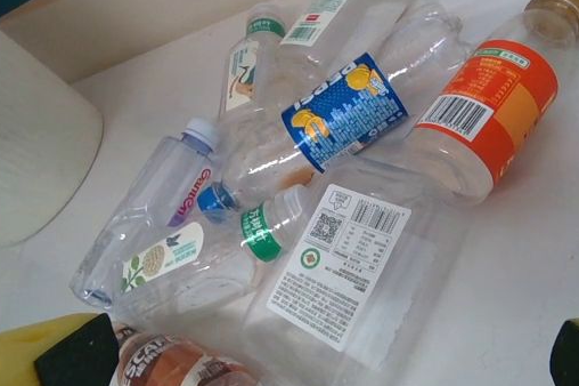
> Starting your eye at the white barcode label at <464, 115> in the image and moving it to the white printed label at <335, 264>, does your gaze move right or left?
left
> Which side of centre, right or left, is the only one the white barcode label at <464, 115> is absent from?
left
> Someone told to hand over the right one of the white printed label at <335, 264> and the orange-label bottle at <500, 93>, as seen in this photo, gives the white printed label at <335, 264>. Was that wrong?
yes
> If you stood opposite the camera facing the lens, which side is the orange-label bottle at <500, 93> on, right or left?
left
